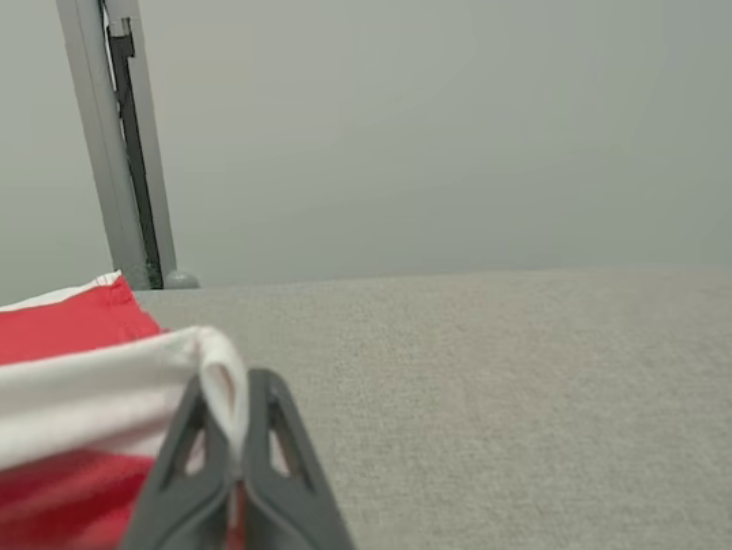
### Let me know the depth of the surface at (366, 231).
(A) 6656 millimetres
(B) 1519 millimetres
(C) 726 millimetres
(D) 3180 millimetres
C

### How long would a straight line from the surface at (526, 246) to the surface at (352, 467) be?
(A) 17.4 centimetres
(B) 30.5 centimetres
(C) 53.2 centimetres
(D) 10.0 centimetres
C

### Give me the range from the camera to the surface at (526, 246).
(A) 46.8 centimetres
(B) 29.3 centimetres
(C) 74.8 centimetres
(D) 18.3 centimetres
C

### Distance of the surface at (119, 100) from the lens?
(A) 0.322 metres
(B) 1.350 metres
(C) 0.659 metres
C

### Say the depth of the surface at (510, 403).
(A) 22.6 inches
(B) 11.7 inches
B

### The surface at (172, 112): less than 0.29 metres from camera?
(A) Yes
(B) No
B

